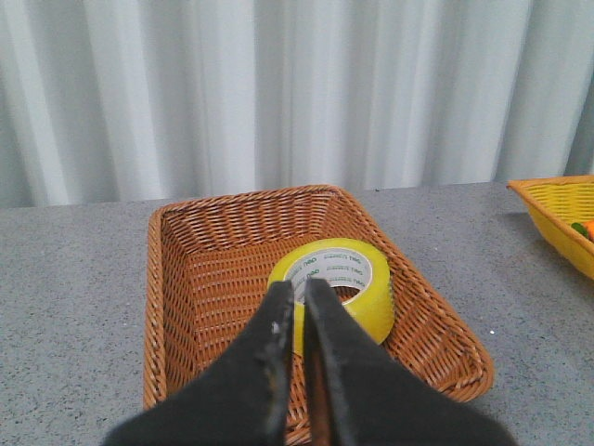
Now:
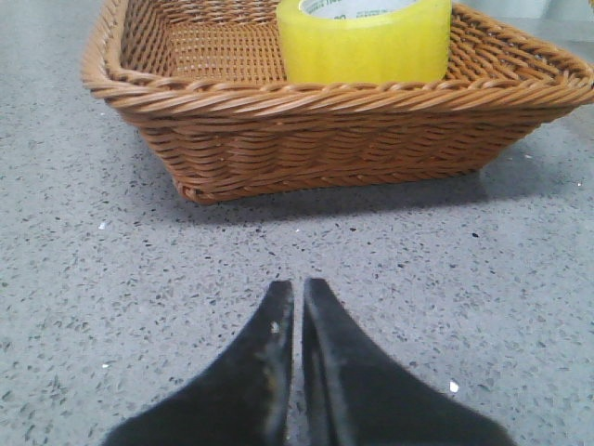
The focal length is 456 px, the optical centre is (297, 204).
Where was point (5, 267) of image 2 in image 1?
out of view
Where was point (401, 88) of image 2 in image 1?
hidden
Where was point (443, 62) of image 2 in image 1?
[391, 316]
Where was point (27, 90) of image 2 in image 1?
[89, 355]
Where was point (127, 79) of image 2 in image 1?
hidden
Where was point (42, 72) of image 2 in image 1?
[97, 329]
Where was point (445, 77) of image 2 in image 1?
[395, 321]
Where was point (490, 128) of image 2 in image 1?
hidden
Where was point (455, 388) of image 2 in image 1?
out of view
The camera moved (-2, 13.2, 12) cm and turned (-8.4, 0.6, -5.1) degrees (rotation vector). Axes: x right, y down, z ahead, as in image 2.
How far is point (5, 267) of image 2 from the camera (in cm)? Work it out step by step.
Same point in image 1: out of view, so can't triangulate
Estimated depth ≈ 17.8 cm
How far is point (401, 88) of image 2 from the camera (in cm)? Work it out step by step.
Same point in image 1: hidden, so can't triangulate
Estimated depth ≈ 18.5 cm
